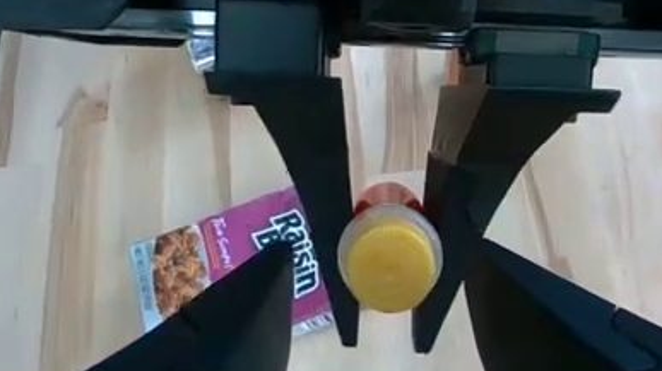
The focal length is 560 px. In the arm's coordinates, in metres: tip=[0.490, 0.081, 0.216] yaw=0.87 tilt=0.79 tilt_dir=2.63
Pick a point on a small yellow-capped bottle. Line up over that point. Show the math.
Small yellow-capped bottle: pixel (389, 245)
Where the gripper would land: (393, 269)
Error right in the picture: about 0.000 m
Error up in the picture: about 0.001 m
Picture right, in the arm's axes = (cos(yaw), sin(yaw)) = (cos(0.87), sin(0.87)) = (0.645, 0.764)
Picture up, in the arm's axes = (-sin(yaw), cos(yaw)) = (-0.764, 0.645)
Move = error right * picture right + error up * picture up = 0.000 * (0.645, 0.764) + 0.001 * (-0.764, 0.645) = (-0.001, 0.001) m
New position = tip + move = (0.490, 0.081) + (-0.001, 0.001) = (0.489, 0.082) m
Length of the move = sqrt((-0.001)^2 + 0.001^2) = 0.001 m
Lined up before moving (within 0.02 m)? 0.001 < 0.02, so yes
